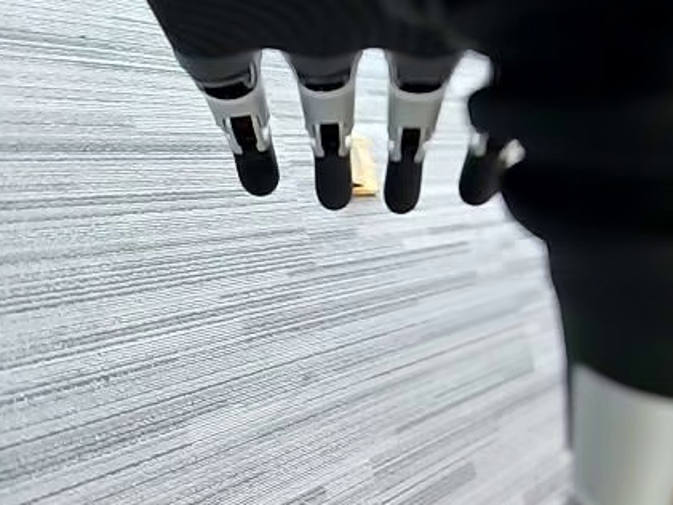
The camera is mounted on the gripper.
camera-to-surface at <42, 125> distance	599 mm
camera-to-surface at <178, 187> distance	660 mm
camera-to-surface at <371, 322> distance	759 mm
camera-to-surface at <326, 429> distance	681 mm
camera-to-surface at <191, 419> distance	600 mm
